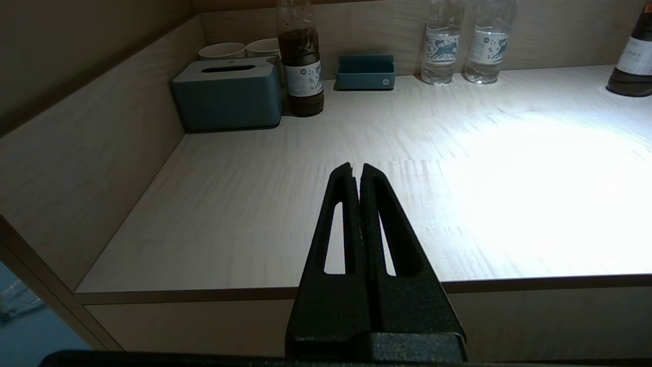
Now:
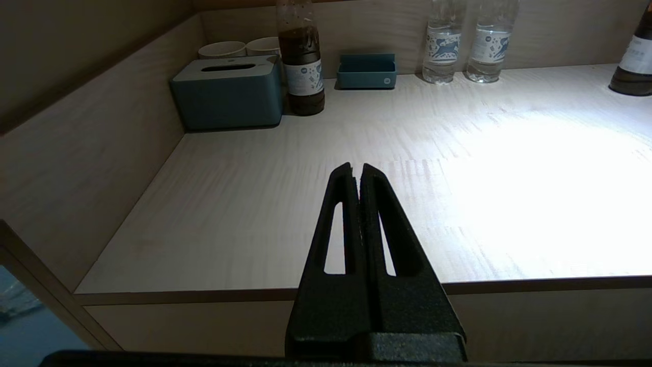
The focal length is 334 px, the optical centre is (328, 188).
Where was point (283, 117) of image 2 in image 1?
[282, 118]
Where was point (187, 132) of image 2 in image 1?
[187, 133]
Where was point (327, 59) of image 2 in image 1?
[326, 60]
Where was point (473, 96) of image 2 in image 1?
[472, 96]
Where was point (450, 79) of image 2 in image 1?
[449, 80]
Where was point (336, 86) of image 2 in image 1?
[335, 87]
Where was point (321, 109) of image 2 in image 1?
[320, 110]
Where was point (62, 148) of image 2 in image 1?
[63, 148]
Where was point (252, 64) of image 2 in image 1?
[252, 65]
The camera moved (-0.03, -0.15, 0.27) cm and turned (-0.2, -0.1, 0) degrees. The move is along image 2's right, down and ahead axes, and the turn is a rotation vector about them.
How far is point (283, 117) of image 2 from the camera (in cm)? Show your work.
Same point in image 1: (282, 118)
Lens distortion: small
Without the rotation = (282, 118) rotated by (0.2, 0.1, 0) degrees = (283, 117)
Disparity in x = 283 - 283 = 0 px, too small to triangulate
Estimated depth: about 58.3 cm
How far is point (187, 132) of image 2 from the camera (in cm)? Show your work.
Same point in image 1: (187, 133)
Lens distortion: small
Without the rotation = (187, 133) rotated by (0.2, 0.1, 0) degrees = (188, 132)
Disparity in x = 188 - 187 = 1 px, too small to triangulate
Estimated depth: about 56.3 cm
